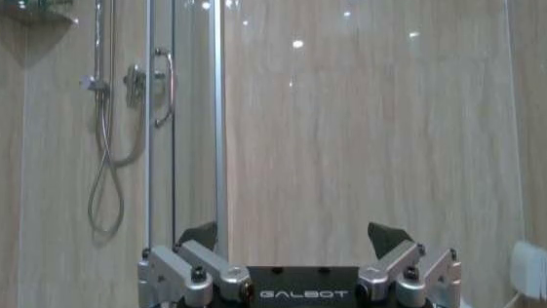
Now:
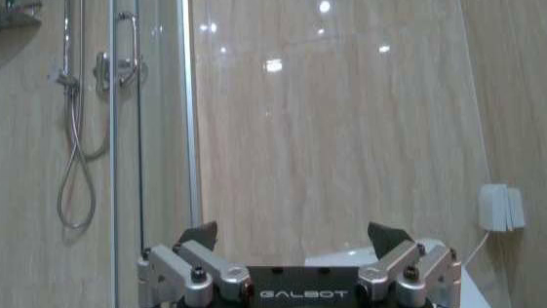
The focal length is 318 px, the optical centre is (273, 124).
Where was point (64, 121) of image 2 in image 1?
[94, 124]
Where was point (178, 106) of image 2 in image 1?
[208, 125]
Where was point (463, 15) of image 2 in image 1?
[512, 55]
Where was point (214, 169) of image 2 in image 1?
[241, 189]
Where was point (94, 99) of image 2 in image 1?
[123, 106]
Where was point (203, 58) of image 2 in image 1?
[233, 74]
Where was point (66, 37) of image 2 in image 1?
[97, 41]
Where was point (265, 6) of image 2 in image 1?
[300, 24]
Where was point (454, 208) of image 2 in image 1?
[483, 258]
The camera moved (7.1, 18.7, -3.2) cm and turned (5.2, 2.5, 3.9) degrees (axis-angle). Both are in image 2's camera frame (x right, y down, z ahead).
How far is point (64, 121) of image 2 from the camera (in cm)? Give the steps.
Match in image 1: (94, 124)
Lens distortion: small
Without the rotation = (94, 124) rotated by (-5.2, -2.5, -3.9) degrees = (76, 166)
Disparity in y = 166 - 121 = 45 px
Pixels from centre = 166 - 124 = 42 px
Depth = (focal length * move down - pixels from centre * move ahead) / disparity = (318 * 18.7 - 42 * (-3.2)) / 45 = (5946.6 - (-134.4)) / 45 = 6081 / 45 = 135.1 cm
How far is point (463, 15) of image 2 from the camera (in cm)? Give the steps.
Match in image 1: (512, 55)
Lens distortion: small, but non-square pixels can throw off triangulation
Estimated depth: about 127.2 cm
